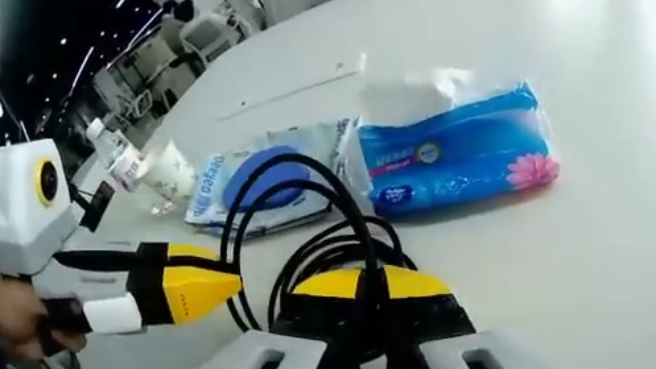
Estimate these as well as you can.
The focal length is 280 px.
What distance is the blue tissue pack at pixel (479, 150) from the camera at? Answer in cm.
18.7cm
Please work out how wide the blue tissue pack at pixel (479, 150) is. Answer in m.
0.062m
